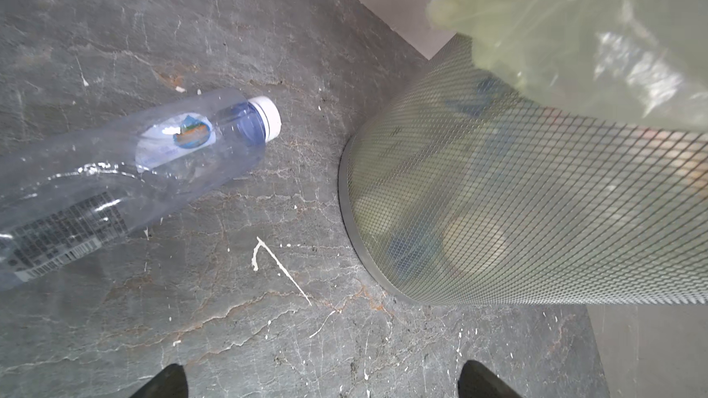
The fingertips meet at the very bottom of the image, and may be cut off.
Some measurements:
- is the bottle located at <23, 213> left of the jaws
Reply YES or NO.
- YES
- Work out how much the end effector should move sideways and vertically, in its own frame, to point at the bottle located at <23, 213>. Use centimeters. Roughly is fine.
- It's 13 centimeters left and 4 centimeters up.
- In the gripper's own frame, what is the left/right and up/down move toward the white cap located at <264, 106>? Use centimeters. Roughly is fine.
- Go 4 centimeters left and 7 centimeters up.
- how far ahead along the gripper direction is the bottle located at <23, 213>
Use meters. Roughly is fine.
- Around 0.05 meters to go.
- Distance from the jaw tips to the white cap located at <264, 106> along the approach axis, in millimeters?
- Looks like 166 millimeters.
